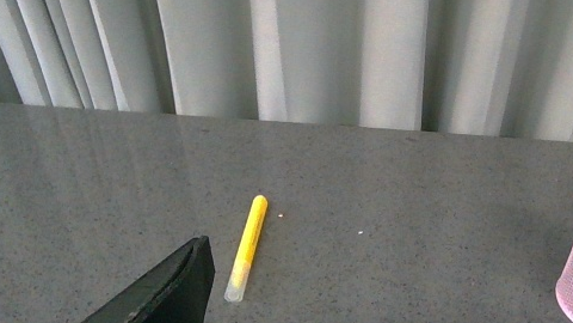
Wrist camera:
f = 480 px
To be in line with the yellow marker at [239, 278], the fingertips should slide 112 mm left.
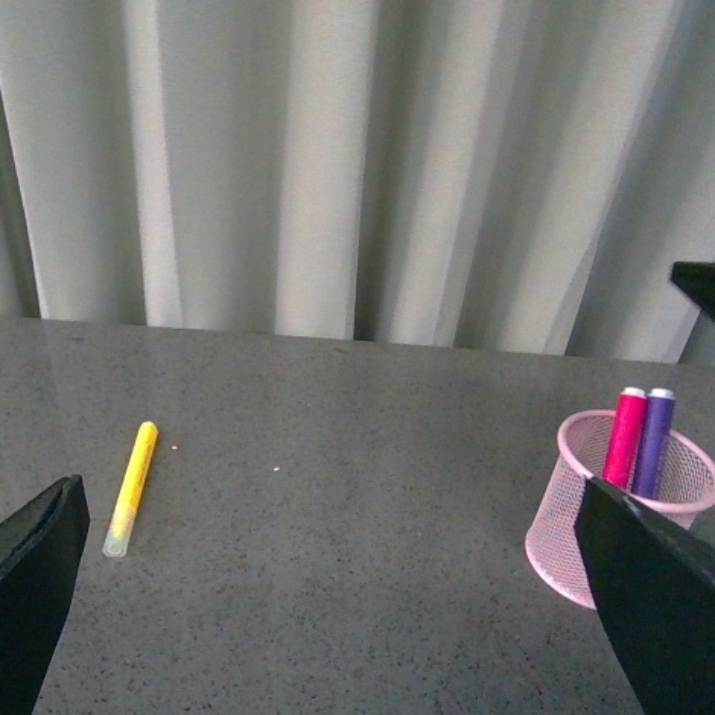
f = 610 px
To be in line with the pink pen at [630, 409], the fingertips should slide 193 mm right.
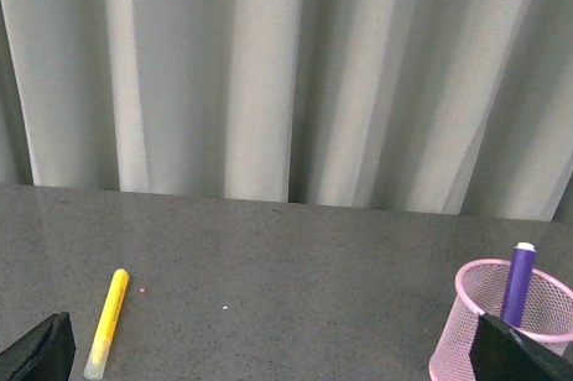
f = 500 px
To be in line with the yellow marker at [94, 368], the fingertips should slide 115 mm left.
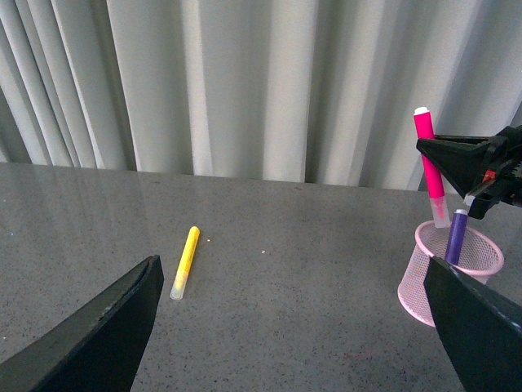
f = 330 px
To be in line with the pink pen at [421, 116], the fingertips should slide 141 mm right.
